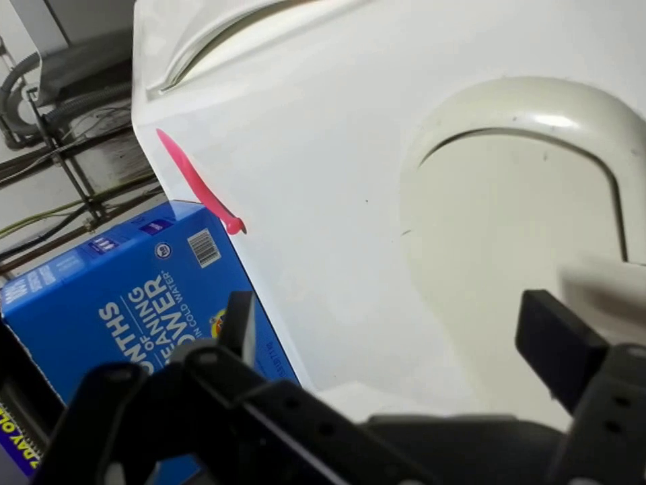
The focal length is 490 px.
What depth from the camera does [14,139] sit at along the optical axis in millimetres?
1819

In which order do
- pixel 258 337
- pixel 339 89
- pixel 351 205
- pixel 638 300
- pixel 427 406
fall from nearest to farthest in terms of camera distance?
1. pixel 638 300
2. pixel 339 89
3. pixel 351 205
4. pixel 427 406
5. pixel 258 337

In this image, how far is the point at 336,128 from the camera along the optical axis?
0.320 m

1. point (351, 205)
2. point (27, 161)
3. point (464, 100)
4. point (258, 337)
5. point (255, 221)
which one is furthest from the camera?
point (27, 161)

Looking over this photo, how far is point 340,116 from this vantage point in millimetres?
311

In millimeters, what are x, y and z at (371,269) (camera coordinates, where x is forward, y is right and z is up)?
(377, 36, -21)

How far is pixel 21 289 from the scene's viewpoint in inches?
20.32

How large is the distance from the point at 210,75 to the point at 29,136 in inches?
68.01

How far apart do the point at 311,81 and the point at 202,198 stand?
0.289 metres

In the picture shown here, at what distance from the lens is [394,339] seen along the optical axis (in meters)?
0.405

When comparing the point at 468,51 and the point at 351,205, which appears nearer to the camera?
the point at 468,51

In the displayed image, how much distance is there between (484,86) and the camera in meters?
0.213

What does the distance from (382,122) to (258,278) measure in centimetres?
36.8

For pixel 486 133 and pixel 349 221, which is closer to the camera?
pixel 486 133

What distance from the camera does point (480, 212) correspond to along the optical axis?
9.56 inches

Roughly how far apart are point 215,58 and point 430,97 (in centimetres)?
25.9

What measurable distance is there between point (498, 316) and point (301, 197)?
0.630 ft

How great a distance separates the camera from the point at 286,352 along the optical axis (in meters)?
0.674

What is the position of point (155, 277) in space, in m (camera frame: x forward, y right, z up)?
(0.561, -0.195, -0.040)

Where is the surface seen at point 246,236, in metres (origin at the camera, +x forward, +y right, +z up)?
(0.561, -0.088, 0.007)

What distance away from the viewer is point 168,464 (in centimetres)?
58.3

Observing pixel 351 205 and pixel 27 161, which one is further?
pixel 27 161

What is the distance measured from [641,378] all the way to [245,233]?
1.553 ft
